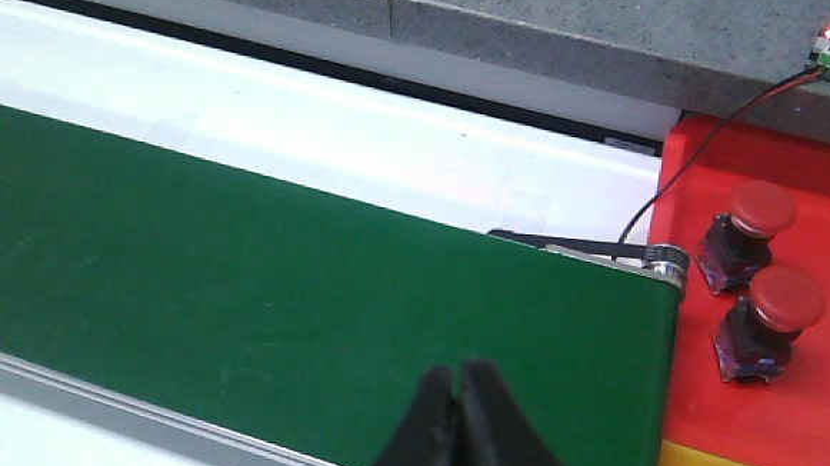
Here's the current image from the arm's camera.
From this photo, how wide is the red button at x=789, y=300?
That'd be about 3.5 cm.
